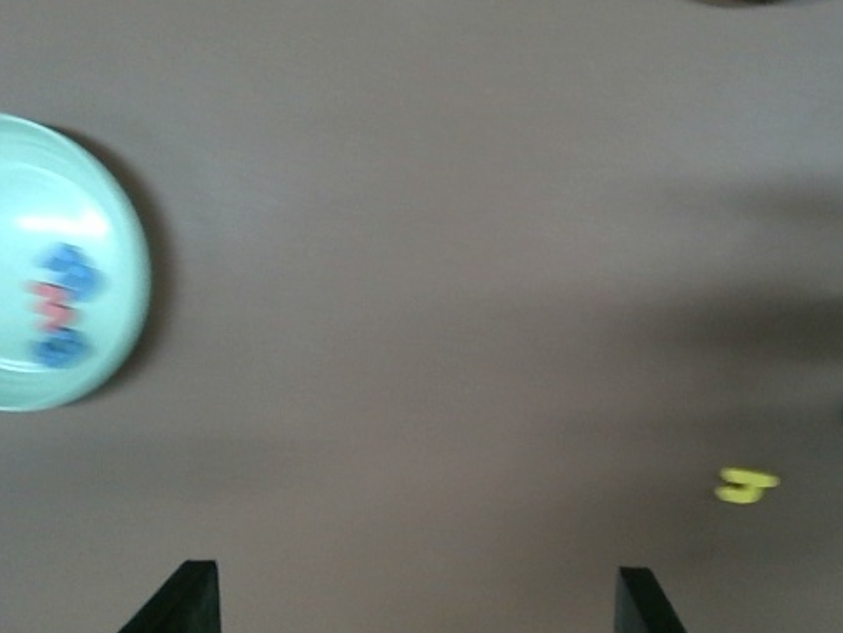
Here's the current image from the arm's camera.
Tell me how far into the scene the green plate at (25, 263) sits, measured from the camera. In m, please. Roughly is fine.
about 0.47 m
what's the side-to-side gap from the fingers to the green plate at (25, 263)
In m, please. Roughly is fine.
0.30 m left
